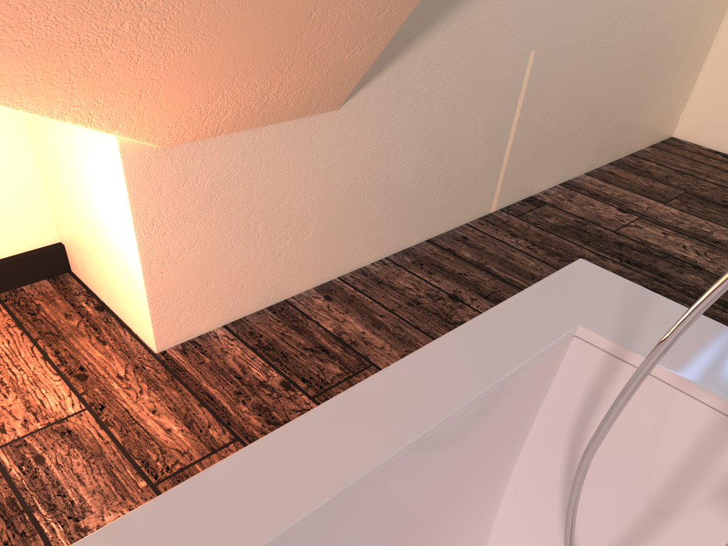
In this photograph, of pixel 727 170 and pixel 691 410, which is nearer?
pixel 691 410

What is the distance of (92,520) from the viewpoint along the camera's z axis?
4.10ft

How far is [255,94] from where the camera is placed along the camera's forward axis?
133 centimetres

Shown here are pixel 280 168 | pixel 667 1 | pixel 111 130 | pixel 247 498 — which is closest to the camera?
pixel 247 498

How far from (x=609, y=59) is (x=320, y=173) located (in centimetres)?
146

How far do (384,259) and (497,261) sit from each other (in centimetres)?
39

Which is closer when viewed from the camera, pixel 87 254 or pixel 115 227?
pixel 115 227

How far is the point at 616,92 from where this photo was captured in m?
2.66

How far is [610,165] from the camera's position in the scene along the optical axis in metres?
2.98

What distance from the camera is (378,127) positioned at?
1771 mm

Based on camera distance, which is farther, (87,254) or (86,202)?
(87,254)

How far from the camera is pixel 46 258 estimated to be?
6.08ft

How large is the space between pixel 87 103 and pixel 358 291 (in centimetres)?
104

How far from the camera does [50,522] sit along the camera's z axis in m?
1.24

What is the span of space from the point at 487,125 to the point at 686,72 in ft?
5.16

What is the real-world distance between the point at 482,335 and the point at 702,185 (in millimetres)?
2627

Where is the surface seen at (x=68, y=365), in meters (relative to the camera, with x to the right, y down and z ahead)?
(-0.75, 0.17, 1.59)

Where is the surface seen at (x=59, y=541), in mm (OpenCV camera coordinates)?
(-584, 466, 1208)

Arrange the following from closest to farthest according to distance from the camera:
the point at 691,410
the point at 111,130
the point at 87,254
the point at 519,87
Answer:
the point at 691,410, the point at 111,130, the point at 87,254, the point at 519,87

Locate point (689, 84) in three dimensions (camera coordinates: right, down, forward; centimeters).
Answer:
(164, -108, 317)

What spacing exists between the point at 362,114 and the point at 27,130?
0.89 m

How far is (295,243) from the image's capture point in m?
1.79

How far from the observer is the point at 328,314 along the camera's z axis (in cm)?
184
